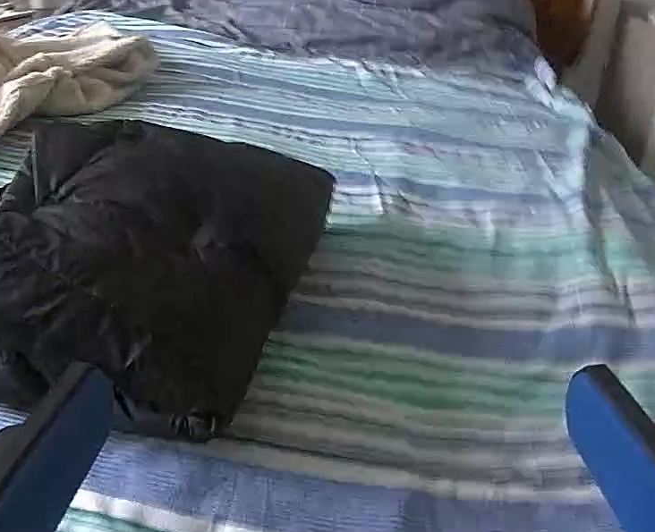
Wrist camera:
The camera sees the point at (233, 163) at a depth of 49.4 centimetres.
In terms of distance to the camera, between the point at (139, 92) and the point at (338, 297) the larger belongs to the point at (139, 92).
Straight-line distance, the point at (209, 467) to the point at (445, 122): 81.2 centimetres.
